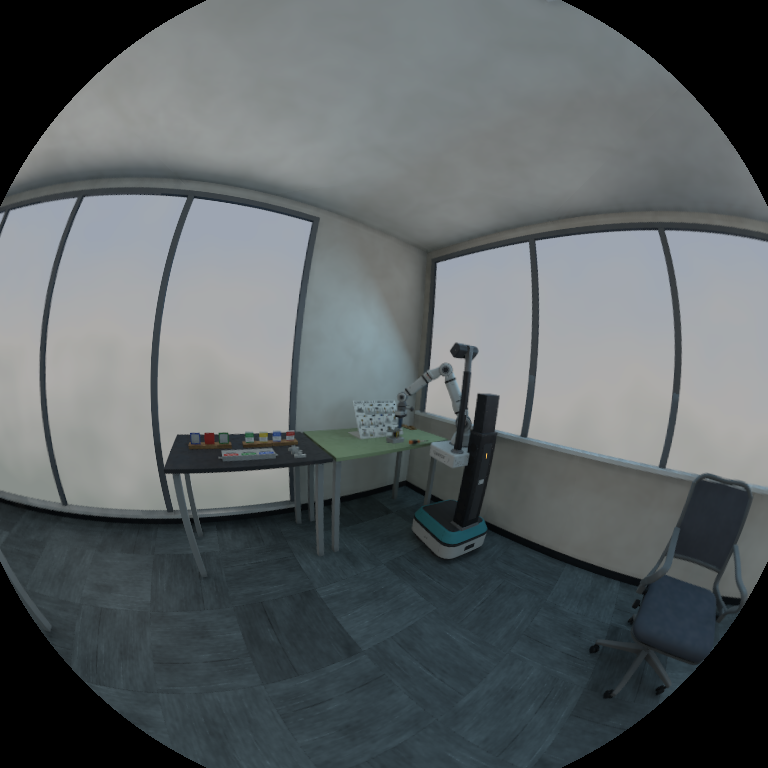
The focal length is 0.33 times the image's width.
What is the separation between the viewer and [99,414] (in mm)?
956

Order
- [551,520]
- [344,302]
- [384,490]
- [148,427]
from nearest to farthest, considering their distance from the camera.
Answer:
[148,427] → [551,520] → [344,302] → [384,490]

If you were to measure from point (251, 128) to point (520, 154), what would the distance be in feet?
5.197

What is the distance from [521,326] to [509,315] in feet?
0.484

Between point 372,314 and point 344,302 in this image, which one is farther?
point 372,314

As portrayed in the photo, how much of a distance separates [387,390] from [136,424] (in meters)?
2.215

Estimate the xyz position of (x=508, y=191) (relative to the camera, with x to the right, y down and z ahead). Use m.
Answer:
(0.887, -1.371, 1.297)

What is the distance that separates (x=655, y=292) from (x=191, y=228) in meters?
3.225

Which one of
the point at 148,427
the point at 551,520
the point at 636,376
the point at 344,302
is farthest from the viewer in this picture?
the point at 344,302

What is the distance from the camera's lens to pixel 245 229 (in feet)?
4.852

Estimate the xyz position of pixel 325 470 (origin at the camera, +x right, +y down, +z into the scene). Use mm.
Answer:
(-526, 778, 2162)

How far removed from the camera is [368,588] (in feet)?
3.996

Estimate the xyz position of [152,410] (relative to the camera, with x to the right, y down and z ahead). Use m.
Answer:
(-1.568, 0.179, 1.216)

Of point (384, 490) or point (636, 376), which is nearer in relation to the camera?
point (636, 376)

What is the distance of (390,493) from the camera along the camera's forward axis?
2.581 m

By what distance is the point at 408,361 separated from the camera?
2.620 metres

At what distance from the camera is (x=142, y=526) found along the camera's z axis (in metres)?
1.111

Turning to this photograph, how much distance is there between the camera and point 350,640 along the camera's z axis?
805 millimetres

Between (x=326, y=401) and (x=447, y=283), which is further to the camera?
(x=447, y=283)

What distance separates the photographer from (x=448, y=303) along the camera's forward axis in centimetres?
238.3

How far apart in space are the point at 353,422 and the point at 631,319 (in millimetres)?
2395

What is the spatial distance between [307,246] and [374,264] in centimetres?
68.5

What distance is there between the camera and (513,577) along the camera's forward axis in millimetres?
1253
